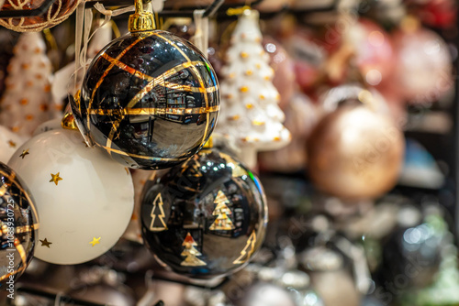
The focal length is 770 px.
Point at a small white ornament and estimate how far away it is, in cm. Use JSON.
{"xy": [250, 92], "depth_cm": 56.9}
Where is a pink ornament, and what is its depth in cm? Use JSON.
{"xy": [421, 65], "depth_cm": 88.5}
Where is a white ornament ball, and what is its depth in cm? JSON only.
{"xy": [74, 196], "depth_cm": 43.4}
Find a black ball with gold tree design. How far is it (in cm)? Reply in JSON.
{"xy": [205, 215], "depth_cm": 46.3}
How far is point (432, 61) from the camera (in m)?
0.89
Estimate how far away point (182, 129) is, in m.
0.41
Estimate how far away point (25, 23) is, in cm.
43.1
